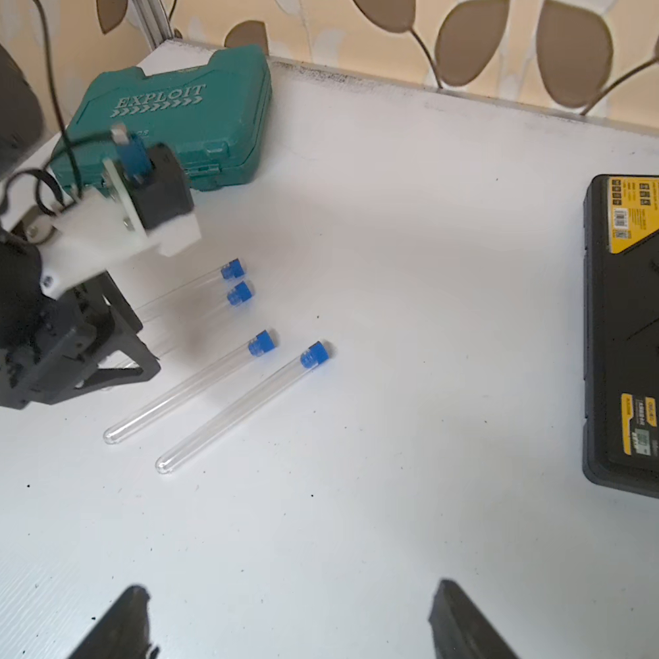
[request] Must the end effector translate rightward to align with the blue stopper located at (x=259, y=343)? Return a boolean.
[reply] False
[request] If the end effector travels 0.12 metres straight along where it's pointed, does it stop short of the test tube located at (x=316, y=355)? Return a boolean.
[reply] True
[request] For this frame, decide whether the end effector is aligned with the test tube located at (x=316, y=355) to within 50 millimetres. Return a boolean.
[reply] False
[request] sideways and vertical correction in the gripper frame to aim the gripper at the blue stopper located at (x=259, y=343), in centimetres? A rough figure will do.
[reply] It's 2 centimetres left and 7 centimetres down in the gripper's frame.
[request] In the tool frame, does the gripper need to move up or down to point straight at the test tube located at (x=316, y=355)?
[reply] In gripper coordinates, the vertical direction toward the test tube located at (x=316, y=355) is down.
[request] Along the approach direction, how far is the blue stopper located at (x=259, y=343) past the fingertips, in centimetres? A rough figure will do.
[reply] Around 29 centimetres to go.
